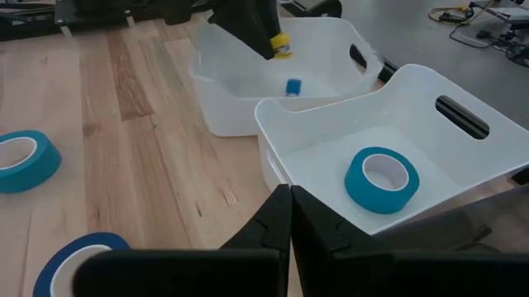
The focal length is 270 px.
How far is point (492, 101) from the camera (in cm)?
194.1
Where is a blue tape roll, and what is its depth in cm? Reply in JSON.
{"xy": [102, 238], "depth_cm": 20.7}
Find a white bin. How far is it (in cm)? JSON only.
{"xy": [237, 78], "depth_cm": 39.0}
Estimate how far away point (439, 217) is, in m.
0.167
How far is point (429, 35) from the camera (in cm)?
264.8
